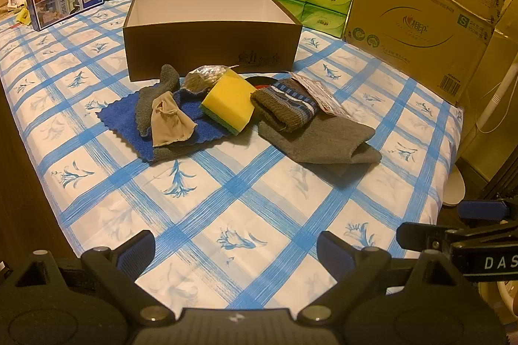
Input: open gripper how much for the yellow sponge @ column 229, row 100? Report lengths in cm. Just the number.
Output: 7.0
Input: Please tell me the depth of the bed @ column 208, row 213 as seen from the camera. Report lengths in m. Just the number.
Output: 0.344
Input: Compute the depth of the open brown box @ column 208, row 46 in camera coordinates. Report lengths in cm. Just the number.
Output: 48.3
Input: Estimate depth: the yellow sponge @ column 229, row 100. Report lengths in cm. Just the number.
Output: 39.1
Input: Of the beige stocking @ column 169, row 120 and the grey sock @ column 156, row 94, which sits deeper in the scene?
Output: grey sock
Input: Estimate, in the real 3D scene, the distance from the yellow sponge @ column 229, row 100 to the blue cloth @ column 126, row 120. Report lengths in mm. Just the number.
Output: 166
